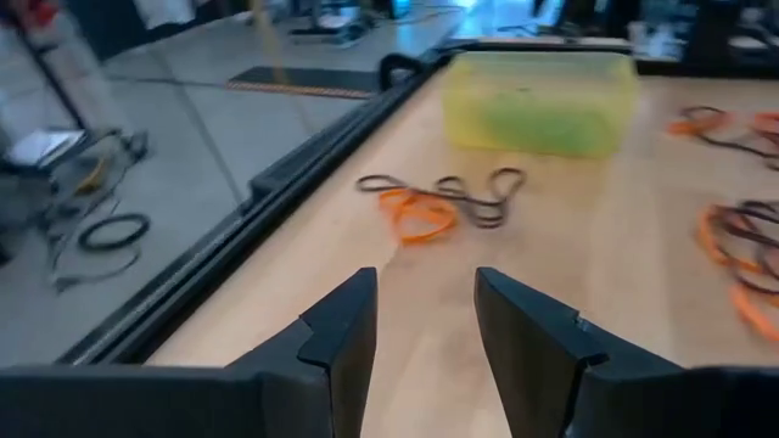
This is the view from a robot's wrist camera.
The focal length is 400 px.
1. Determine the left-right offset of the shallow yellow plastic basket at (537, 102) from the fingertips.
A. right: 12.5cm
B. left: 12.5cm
A
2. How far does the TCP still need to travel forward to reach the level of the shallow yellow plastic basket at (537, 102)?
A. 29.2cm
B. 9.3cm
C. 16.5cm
A
